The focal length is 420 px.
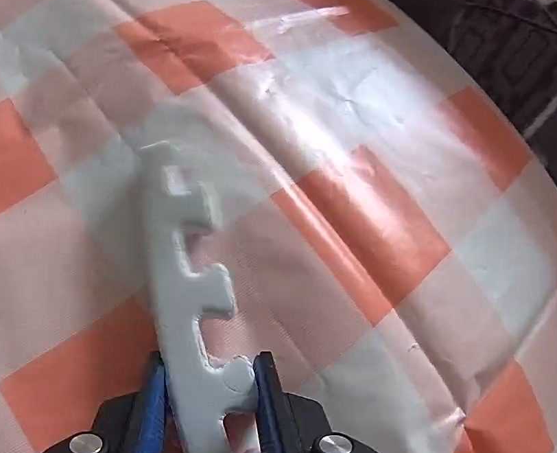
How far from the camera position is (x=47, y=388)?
10.9 cm

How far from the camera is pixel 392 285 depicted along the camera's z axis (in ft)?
0.474

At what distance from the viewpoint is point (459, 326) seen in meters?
0.148

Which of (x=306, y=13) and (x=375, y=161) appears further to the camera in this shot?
(x=306, y=13)

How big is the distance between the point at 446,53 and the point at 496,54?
37 millimetres

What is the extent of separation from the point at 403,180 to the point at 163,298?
4.29 inches

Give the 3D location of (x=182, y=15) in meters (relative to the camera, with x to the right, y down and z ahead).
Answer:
(-0.043, -0.105, 0.186)

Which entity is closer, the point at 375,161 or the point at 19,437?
the point at 19,437

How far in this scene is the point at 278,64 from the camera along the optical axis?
7.21 inches

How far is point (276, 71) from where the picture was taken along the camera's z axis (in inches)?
7.11

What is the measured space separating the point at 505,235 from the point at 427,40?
0.139m

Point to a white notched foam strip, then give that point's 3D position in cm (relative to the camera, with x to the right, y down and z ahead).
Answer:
(197, 295), at (-2.2, 1.9, 11.5)

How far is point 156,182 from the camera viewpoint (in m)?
0.132

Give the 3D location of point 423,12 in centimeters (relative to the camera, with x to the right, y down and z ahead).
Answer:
(10.6, -15.0, 25.9)

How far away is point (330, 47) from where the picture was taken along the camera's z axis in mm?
204

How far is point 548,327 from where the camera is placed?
0.169 m

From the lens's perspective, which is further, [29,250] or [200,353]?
[29,250]

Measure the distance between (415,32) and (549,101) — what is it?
0.325 feet
